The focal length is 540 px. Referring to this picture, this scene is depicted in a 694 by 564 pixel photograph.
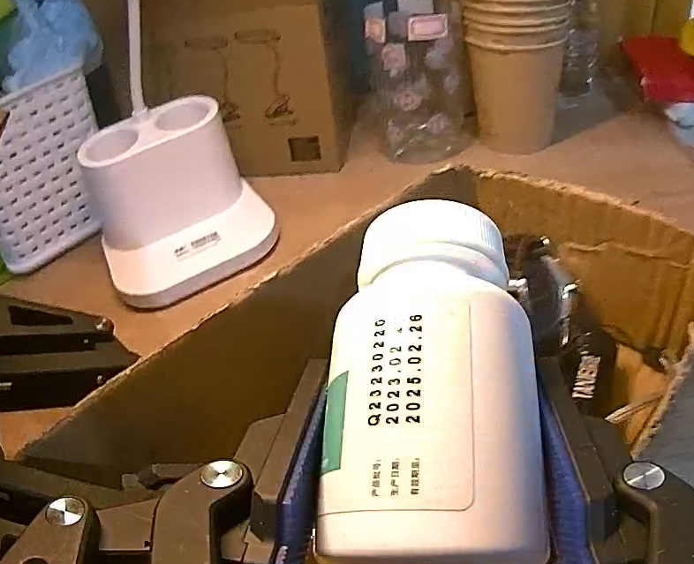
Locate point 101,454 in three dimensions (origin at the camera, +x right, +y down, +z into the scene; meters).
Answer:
(-0.082, 0.057, 0.161)

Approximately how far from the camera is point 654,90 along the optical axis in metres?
0.337

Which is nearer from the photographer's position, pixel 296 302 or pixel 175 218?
pixel 296 302

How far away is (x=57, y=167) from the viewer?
0.314 metres

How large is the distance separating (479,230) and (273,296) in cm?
9.2

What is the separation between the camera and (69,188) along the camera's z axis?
1.074 feet

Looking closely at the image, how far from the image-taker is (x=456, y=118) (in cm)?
34.8

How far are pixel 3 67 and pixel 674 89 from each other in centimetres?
46.9

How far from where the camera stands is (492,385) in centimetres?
9.1

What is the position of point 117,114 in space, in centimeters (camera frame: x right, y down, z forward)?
(-17.1, -11.7, 36.2)

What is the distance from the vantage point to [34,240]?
1.058 ft

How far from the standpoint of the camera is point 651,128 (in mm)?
355

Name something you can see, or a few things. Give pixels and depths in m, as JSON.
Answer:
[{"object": "open cardboard box", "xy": [650, 224], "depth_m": 0.176}, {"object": "white pill bottle", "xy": [433, 401], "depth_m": 0.088}]

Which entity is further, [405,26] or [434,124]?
[434,124]

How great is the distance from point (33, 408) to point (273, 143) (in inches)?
9.77

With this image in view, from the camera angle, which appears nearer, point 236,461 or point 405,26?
point 236,461

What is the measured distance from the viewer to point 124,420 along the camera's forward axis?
16.4 cm

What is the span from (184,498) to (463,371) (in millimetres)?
51
